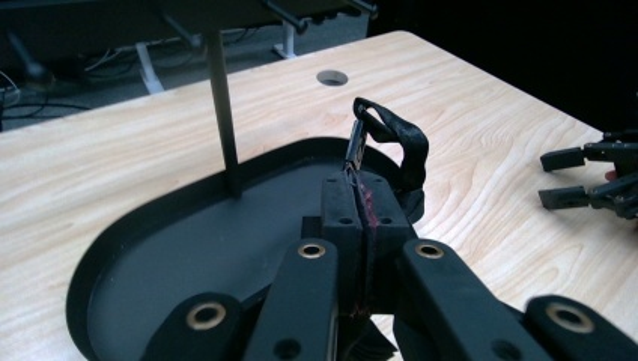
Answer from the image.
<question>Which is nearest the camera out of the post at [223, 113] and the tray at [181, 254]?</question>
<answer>The post.</answer>
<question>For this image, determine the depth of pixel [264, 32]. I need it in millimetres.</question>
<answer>2012 mm.</answer>
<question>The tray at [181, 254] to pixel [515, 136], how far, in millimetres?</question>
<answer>435 mm.</answer>
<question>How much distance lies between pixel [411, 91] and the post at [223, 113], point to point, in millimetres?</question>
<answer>343 mm.</answer>
